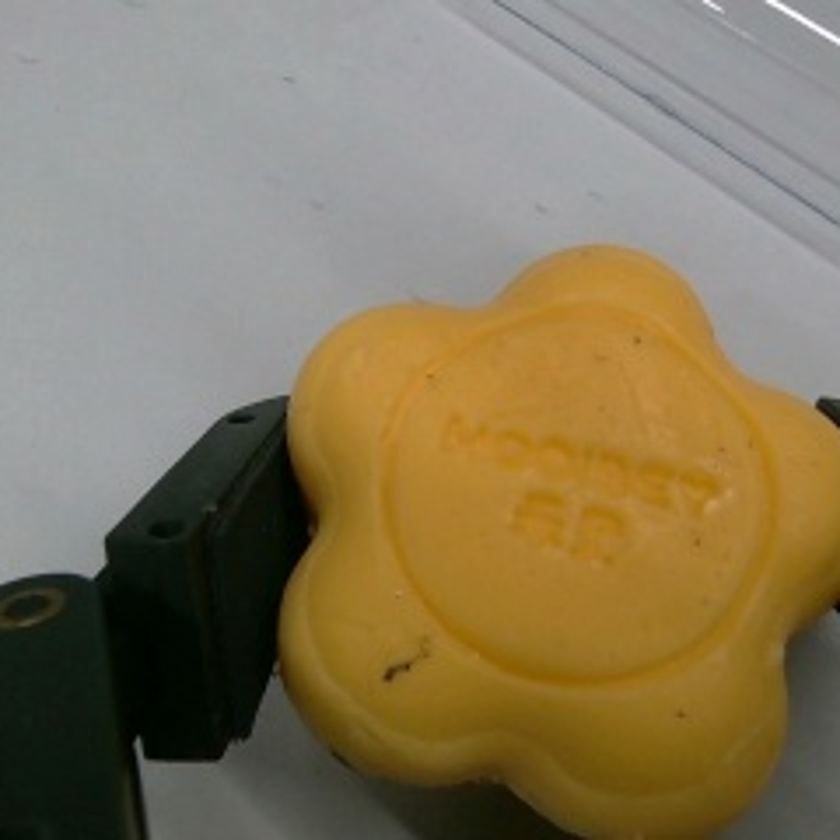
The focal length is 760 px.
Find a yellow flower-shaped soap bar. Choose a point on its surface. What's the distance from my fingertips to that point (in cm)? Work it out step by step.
Where the fingertips would meet: pixel (552, 463), depth ≈ 11.2 cm
Yellow flower-shaped soap bar: pixel (589, 502), depth ≈ 7.4 cm
Forward = object depth - fingertip depth = 7.4 - 11.2 = -3.8 cm
Right of the fingertips ≈ 0.1 cm
Down from the fingertips ≈ 0.1 cm
Total distance = √(forward² + right² + down²) = √((-3.8)² + 0.1² + 0.1²) = 3.8 cm
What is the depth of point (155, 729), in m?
0.067
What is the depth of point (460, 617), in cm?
6.9
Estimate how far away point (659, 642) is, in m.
0.069
